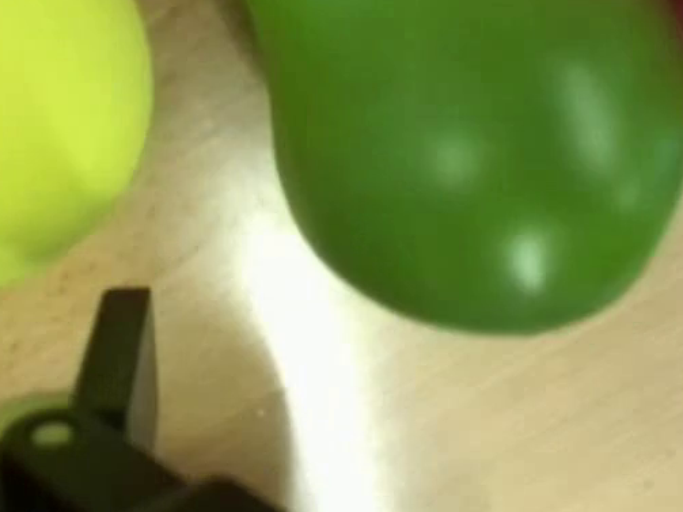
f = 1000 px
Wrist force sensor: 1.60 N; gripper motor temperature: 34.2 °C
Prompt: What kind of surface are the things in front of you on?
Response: They are on a light, wood-look surface.

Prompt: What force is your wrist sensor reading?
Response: My wrist force sensor reads 1.60 N.

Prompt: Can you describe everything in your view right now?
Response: A large, shiny green object with a rounded, pear-like shape fills much of the upper right, and part of a bright yellow-green rounded object is at the left edge. They are on a light wood-look surface with a strong streak of reflected light across it. Part of my dark gripper shows in the lower left corner.

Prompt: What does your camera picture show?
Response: It shows a close view of a glossy green, pear-shaped object and part of a yellow-green one on a pale wood-look surface, with part of my black gripper in the corner.

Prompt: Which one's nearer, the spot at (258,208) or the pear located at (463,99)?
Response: the pear located at (463,99)

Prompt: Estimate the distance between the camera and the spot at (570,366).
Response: 24.4 cm

